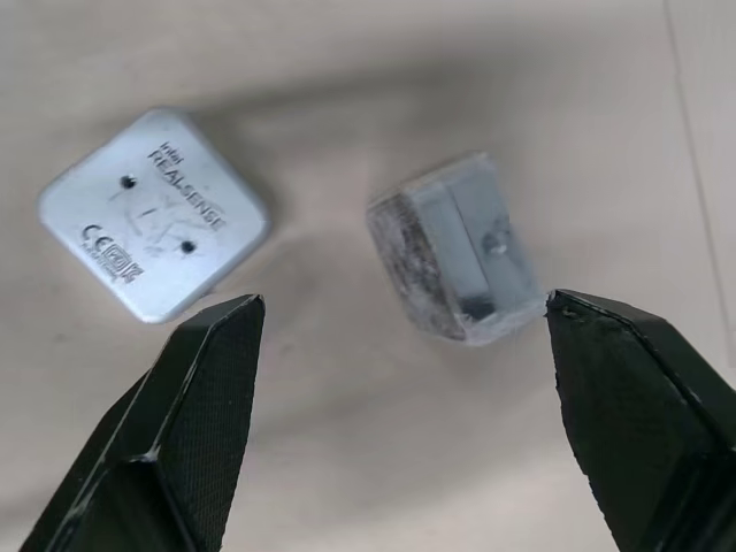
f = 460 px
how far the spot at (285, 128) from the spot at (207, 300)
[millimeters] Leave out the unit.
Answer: 55
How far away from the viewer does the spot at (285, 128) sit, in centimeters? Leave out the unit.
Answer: 13.4
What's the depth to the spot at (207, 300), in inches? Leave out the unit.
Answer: 5.0
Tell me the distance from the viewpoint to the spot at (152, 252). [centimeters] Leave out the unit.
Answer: 10.8
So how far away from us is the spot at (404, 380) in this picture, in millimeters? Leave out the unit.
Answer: 136
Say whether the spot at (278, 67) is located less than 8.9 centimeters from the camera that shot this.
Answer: no
